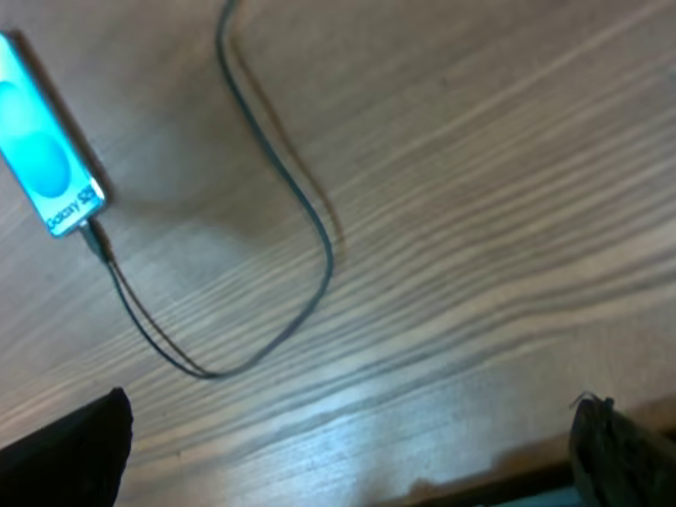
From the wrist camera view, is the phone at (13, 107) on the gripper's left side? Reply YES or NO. YES.
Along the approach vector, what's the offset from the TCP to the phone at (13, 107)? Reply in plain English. The approach-axis offset between the TCP and the phone at (13, 107) is 0.287 m.
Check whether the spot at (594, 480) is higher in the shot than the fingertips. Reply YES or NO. NO.
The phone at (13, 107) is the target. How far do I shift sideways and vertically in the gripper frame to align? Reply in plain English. The in-plane displacement from the gripper axis to the phone at (13, 107) amounts to 0.261 m to the left and 0.028 m up.
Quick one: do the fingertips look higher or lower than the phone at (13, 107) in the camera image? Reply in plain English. In the camera image, the fingertips appear lower than the phone at (13, 107).
